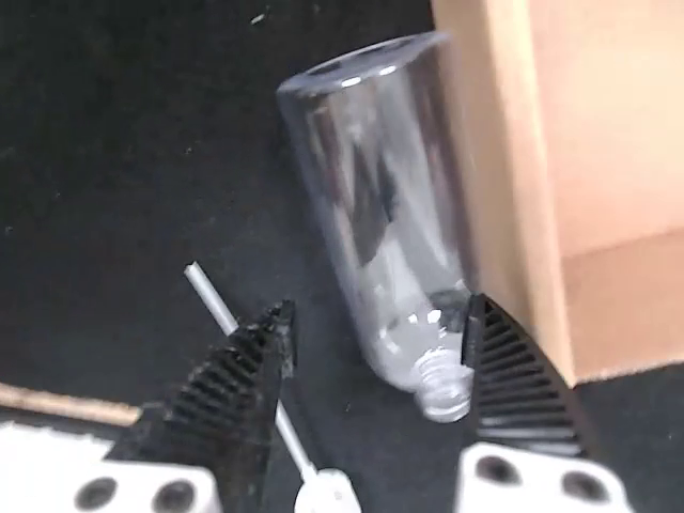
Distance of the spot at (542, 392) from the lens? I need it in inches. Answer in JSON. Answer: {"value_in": 4}
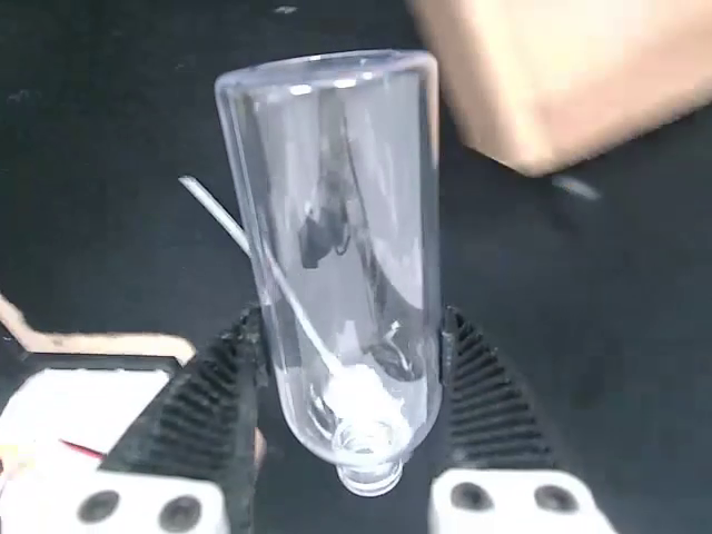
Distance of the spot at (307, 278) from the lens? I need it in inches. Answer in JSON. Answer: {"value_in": 5}
